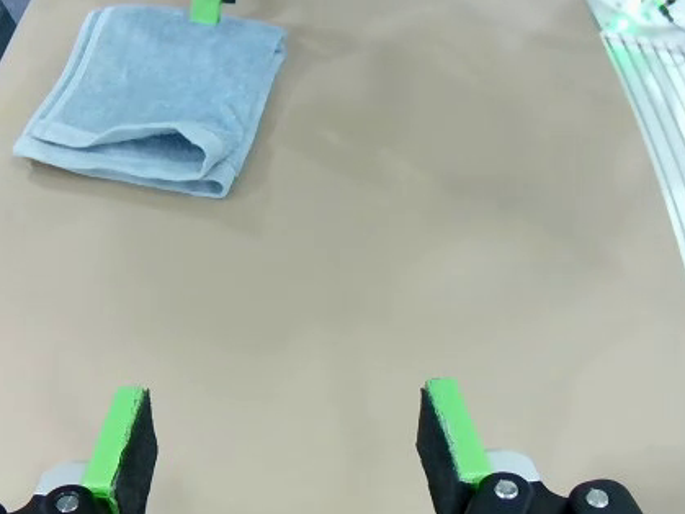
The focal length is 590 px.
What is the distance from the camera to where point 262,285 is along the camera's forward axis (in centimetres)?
39.1

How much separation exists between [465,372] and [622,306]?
0.138m

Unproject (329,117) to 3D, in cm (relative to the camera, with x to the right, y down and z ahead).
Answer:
(-1.0, -11.2, 46.7)

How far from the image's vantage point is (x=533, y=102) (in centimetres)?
49.8

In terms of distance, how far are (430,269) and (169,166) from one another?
0.205 m

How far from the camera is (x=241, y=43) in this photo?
0.497 m

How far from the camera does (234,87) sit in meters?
0.473

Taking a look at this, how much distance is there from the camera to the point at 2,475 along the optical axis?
309 mm

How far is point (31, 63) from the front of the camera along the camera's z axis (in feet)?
1.564

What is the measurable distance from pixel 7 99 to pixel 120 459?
0.466 m

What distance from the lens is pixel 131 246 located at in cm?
39.5

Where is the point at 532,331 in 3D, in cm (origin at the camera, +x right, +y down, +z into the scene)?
(13.1, 5.1, 39.3)

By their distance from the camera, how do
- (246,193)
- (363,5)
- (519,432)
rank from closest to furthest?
1. (519,432)
2. (246,193)
3. (363,5)

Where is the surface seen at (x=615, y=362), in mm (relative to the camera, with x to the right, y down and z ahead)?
(195, 74, 387)

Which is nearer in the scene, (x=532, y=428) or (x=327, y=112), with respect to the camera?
(x=532, y=428)

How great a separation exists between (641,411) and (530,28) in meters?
0.381

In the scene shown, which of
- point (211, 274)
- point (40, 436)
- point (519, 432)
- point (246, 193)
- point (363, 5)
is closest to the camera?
point (40, 436)

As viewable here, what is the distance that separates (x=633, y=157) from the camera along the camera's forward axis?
0.481 metres

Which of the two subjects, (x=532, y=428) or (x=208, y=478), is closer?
(x=208, y=478)

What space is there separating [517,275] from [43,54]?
1.496 ft

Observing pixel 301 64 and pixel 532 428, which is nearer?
pixel 532 428

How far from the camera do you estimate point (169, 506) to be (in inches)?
12.45

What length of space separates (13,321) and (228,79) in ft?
0.858
